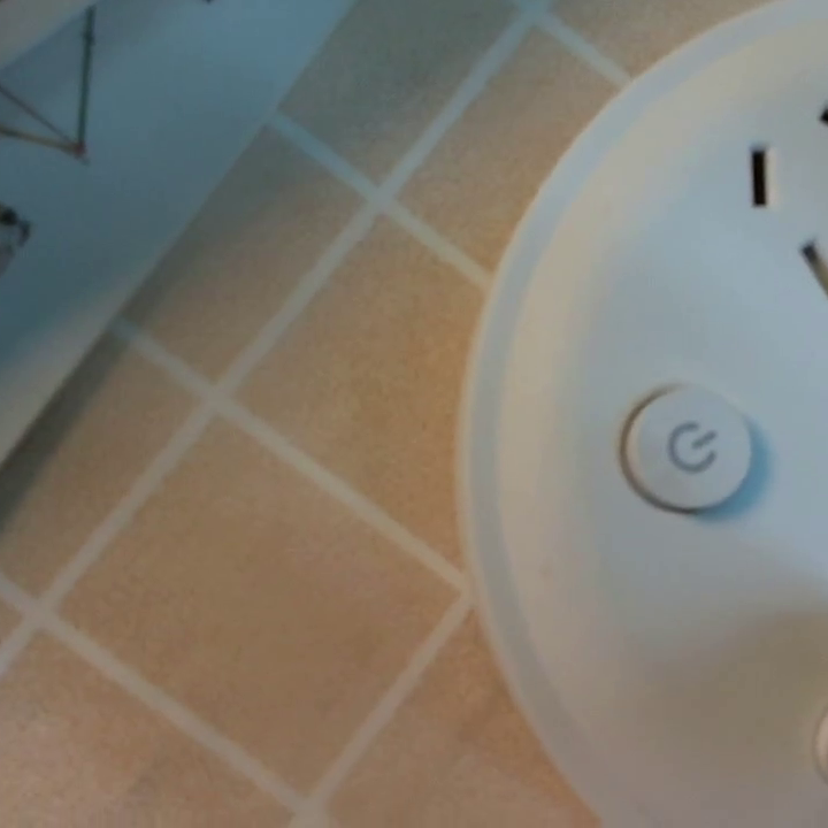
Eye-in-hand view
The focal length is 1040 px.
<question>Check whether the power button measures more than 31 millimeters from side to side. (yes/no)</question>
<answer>no</answer>
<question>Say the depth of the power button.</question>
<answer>120 millimeters</answer>
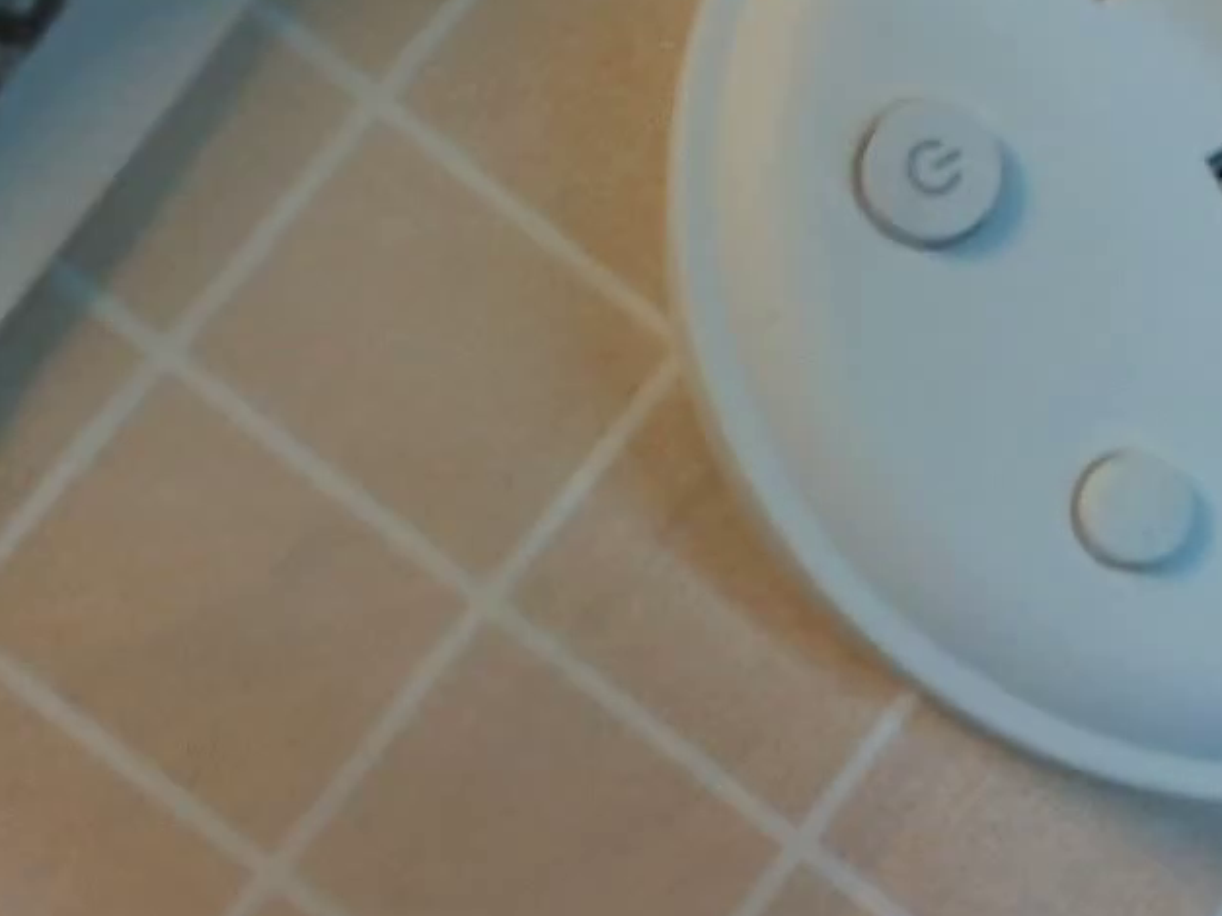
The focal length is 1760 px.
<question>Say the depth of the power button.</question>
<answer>178 millimeters</answer>
